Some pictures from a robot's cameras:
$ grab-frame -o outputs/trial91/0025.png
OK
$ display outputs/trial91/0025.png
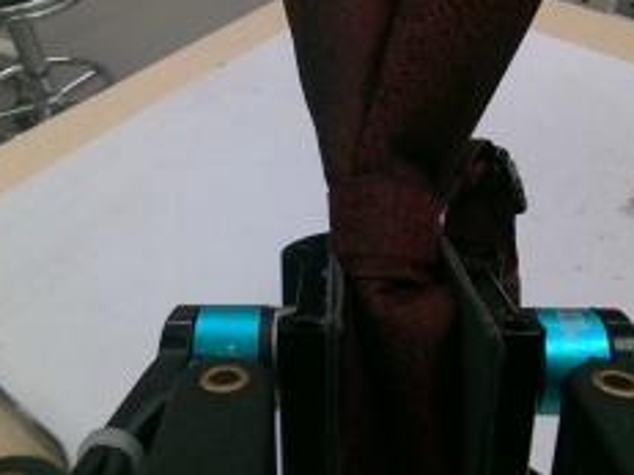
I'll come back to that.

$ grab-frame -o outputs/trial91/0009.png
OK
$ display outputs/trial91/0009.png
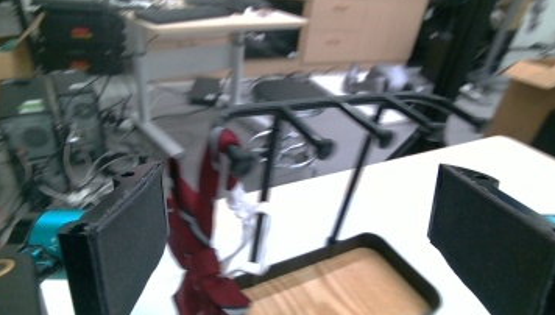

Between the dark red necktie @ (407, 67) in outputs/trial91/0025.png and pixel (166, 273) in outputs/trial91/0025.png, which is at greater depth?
pixel (166, 273) in outputs/trial91/0025.png
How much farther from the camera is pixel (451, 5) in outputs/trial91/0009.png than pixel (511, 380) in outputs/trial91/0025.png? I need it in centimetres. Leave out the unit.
341.8
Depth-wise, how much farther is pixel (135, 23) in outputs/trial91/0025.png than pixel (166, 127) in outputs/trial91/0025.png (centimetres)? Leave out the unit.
146.9
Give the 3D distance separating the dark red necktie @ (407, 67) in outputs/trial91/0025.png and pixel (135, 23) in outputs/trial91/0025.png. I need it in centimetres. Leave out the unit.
196.3
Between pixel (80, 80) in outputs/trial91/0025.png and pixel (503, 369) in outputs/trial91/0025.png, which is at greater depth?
pixel (80, 80) in outputs/trial91/0025.png
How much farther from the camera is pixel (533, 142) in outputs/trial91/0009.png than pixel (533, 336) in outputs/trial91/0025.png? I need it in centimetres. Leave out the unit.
192.3
